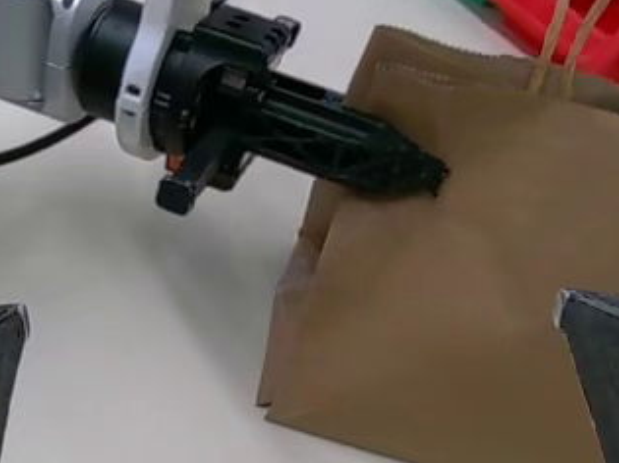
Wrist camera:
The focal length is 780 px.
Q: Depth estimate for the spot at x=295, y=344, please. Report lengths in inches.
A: 12.3 inches.
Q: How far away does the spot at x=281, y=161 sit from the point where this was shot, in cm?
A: 29.0 centimetres.
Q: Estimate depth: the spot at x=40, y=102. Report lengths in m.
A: 0.302 metres.
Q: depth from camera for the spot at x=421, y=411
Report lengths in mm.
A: 306 millimetres.
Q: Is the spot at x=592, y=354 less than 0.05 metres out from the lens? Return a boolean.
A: False
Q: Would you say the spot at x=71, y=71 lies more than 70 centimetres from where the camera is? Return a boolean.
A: False
